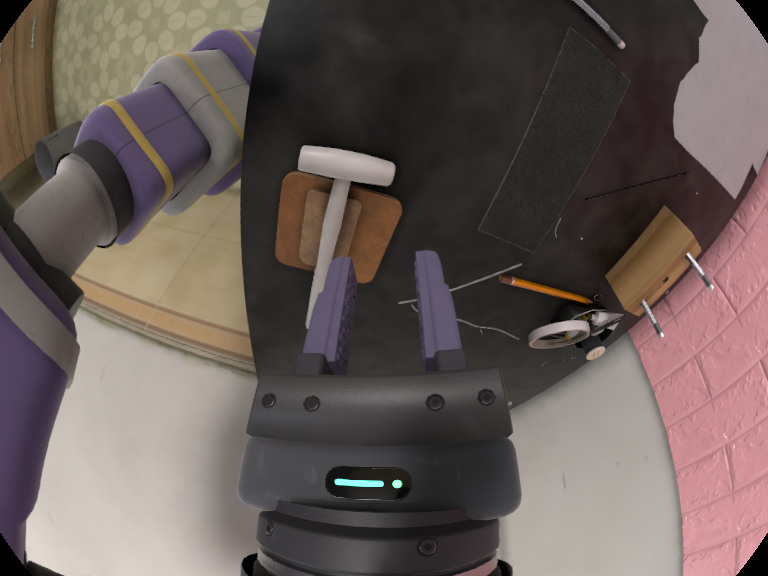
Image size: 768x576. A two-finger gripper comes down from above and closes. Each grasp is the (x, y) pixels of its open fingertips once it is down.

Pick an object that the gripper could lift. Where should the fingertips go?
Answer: [[544, 300], [562, 280]]

